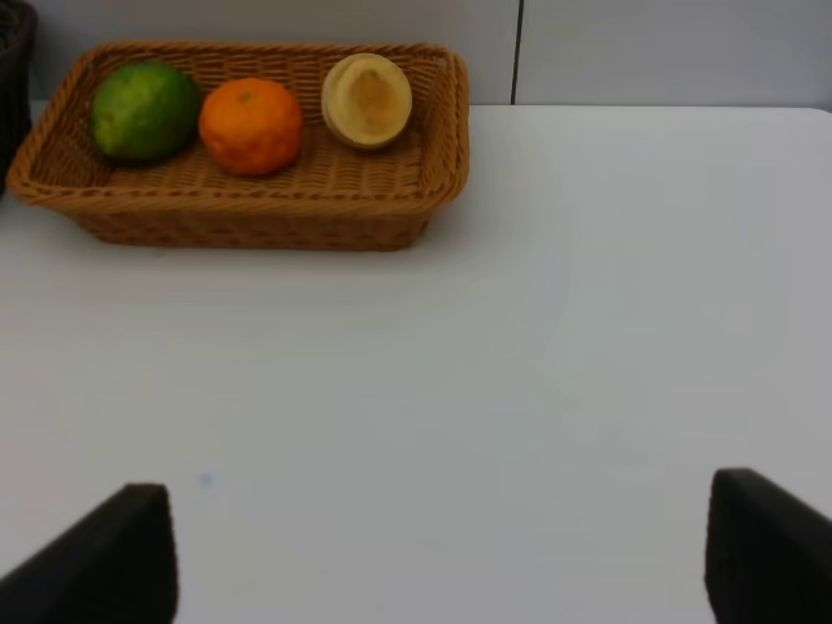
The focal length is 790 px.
If we only count the gripper's forward direction, how far is the tan basket @ column 345, row 198 from the fingertips (inches)?
17 inches along the approach axis.

Which way to the tan basket @ column 345, row 198 from the tool tip, left or right?
The answer is left.

